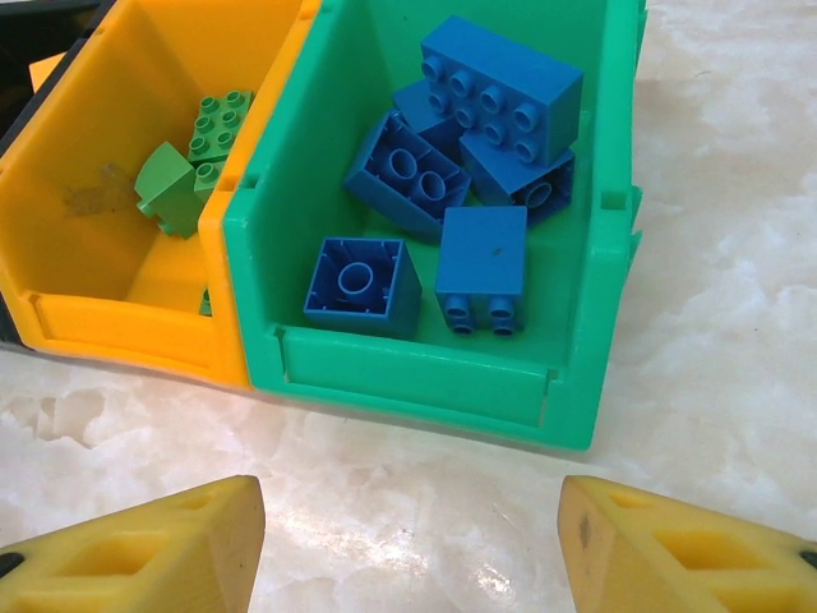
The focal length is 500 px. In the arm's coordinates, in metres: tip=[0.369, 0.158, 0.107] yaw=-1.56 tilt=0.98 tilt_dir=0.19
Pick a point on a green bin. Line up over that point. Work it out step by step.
Green bin: pixel (421, 383)
Going straight down, the gripper lands at: (480, 542)
Error right in the image ≈ -0.010 m
Error up in the image ≈ 0.044 m
Image right, in the arm's axes = (cos(yaw), sin(yaw)) = (cos(-1.56), sin(-1.56)) = (0.011, -1.000)
Image up, in the arm's axes = (-sin(yaw), cos(yaw)) = (1.000, 0.011)
Move = error right × image right + error up × image up = -0.010 × (0.011, -1.000) + 0.044 × (1.000, 0.011) = (0.044, 0.010) m
Target = tip + move = (0.369, 0.158) + (0.044, 0.010) = (0.413, 0.168) m
Distance to move = √(0.044² + 0.010²) = 0.045 m
Lined up before the move (within 0.02 m)? 0.045 ≥ 0.02, so no
